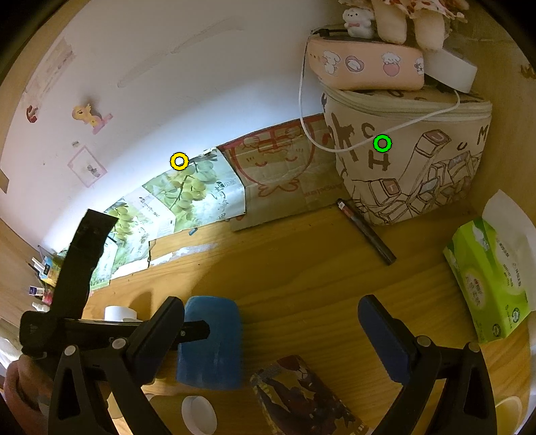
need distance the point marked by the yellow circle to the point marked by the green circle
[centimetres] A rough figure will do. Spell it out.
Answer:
twenty-eight centimetres
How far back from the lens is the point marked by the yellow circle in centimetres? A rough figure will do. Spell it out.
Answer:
thirty centimetres
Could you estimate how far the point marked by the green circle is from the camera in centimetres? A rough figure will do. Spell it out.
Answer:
fifteen centimetres
